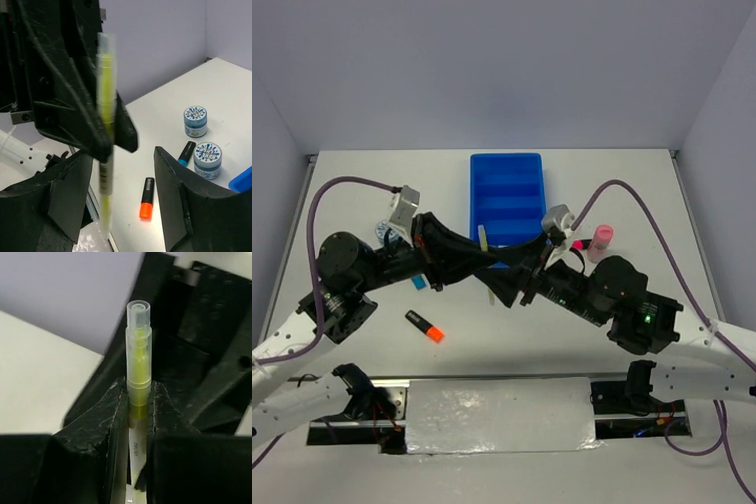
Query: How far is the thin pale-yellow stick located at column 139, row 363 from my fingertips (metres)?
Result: About 0.032 m.
